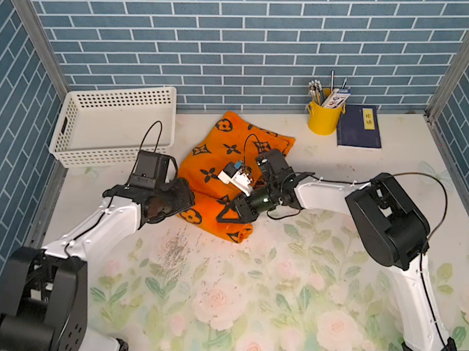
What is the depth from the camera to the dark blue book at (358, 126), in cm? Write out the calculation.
Edges: (336, 126), (379, 126)
Real size ≈ 13.8 cm
Apparent size = 379 − 336 = 43 px
Focal length ≈ 380 px
Distance from the camera = focal length × real size / apparent size = 380 × 13.8 / 43 = 122.0 cm
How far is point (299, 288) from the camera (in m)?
0.871
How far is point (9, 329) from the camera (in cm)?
44.1
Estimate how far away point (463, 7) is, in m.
0.990
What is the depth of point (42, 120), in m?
1.082
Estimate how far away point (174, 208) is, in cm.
82.1
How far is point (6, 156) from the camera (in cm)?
90.7
